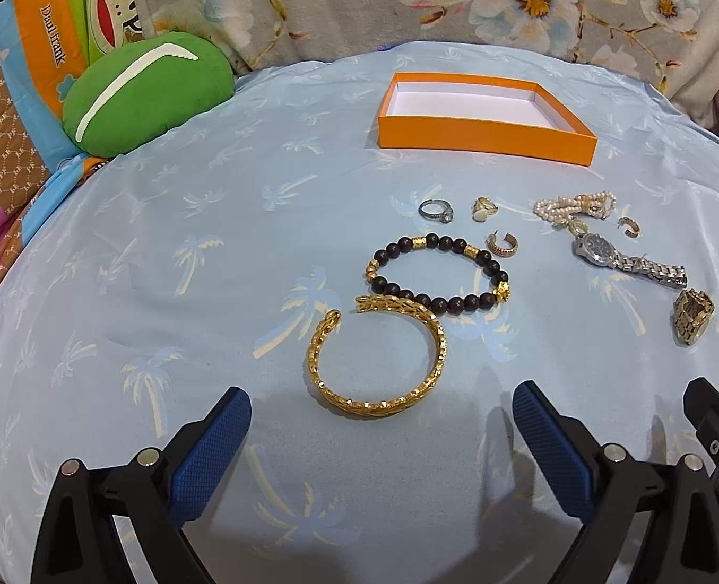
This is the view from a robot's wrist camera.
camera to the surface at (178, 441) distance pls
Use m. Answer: 0.075 m.
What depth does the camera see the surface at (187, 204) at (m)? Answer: 0.252 m.
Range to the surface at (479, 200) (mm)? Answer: 202 mm.
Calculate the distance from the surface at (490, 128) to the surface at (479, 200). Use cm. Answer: 9.2 cm.
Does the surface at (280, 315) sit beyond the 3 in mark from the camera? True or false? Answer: True.
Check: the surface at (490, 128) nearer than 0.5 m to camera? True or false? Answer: True.
